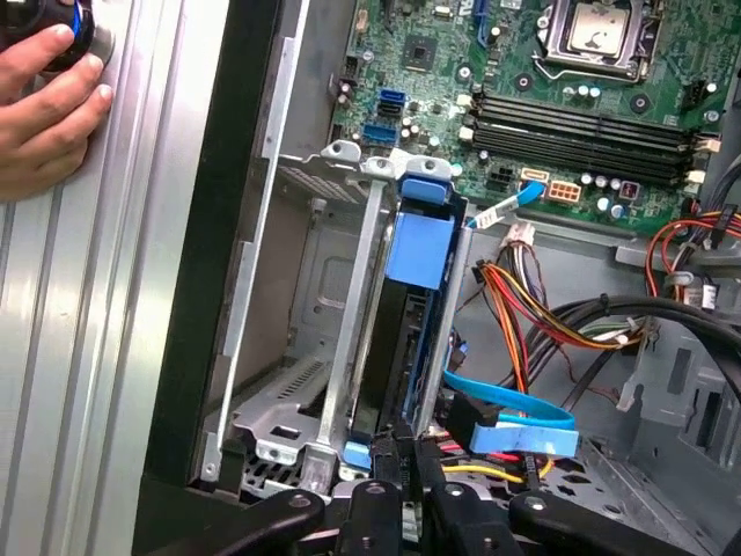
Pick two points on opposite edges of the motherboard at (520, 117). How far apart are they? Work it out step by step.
Real size ≈ 24.9 cm
Endpoints: (334, 117), (721, 117)
Size in the image = 721 - 334 = 387 px
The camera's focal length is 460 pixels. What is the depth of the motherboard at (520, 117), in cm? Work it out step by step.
Depth = focal length × real size / size in the image = 460 × 24.9 / 387 = 29.6 cm
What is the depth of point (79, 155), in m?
0.353
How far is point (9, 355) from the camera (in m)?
0.378
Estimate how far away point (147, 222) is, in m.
0.359
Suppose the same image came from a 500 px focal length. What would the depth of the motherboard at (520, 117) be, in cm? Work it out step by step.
Depth = focal length × real size / size in the image = 500 × 24.9 / 387 = 32.2 cm
